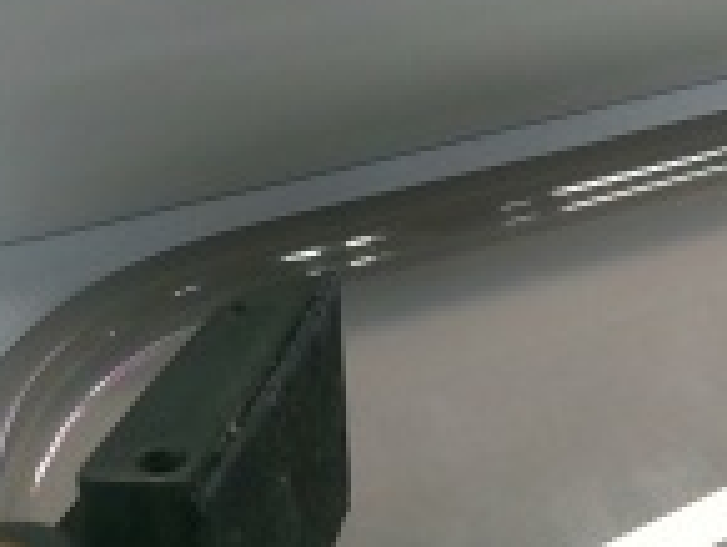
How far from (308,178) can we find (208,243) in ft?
0.053

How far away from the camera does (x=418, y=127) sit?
14.6cm

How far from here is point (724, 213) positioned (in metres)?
0.148

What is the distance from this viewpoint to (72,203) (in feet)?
0.460

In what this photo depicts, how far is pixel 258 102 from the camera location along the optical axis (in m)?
0.132

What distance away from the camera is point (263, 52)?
126mm

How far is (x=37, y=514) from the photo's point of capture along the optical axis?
0.126 m

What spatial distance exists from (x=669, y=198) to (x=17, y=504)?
0.298ft

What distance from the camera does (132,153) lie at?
0.440 ft

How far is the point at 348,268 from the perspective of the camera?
0.472 feet

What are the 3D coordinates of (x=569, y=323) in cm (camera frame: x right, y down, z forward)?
(2.7, 0.6, 13.8)

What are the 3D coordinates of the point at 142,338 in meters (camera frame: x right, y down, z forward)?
(-0.026, 0.008, 0.138)

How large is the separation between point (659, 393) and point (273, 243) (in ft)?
0.174

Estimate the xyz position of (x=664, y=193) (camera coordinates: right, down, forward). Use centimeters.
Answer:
(4.3, -1.1, 15.0)

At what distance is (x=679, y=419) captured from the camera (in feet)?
0.425
